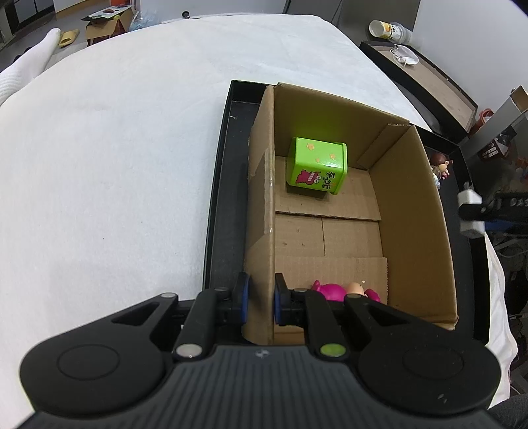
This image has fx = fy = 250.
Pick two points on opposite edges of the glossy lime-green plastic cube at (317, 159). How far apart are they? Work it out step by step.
Real span: about 4.6 cm
Edges: (314, 189), (320, 141)
Apparent span = sqrt((320 - 314)^2 + (189 - 141)^2) = 48 px
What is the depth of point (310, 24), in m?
0.45
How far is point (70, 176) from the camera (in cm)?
22.1
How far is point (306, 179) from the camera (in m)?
0.23
